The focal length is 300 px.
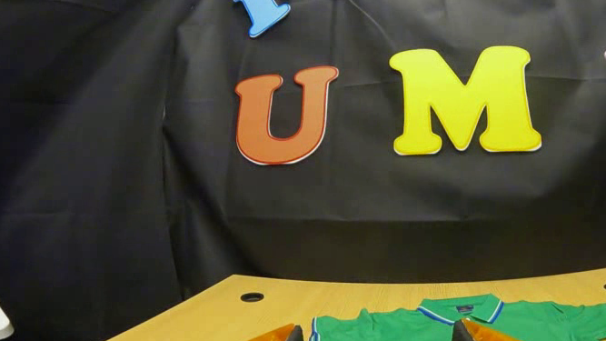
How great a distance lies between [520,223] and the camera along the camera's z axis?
0.54m

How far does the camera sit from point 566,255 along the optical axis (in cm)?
48.3

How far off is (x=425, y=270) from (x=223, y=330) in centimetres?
49.2

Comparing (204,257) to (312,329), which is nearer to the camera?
(312,329)

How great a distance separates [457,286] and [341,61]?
72.5cm

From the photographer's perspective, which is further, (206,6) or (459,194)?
(206,6)

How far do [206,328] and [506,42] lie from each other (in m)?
1.01

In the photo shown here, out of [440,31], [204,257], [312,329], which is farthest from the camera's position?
[204,257]

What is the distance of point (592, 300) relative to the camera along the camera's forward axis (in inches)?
12.04

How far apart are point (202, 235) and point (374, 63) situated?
2.490 ft

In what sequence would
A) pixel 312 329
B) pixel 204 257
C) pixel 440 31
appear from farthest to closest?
pixel 204 257
pixel 440 31
pixel 312 329

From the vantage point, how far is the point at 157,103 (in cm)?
87.7

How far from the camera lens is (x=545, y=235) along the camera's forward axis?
513 mm

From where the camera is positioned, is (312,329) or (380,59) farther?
(380,59)

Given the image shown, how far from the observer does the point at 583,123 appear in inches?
18.02

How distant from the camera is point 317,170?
739 mm

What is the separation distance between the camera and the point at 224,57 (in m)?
0.89

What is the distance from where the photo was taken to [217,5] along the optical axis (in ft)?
2.96

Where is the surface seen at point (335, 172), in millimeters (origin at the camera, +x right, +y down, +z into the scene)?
(81, 5, 720)

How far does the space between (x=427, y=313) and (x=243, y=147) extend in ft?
2.19

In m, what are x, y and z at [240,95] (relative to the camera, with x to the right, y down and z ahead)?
(-0.199, -0.252, 0.848)

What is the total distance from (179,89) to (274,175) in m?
0.50

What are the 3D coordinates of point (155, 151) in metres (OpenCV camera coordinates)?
(-0.488, -0.079, 0.869)
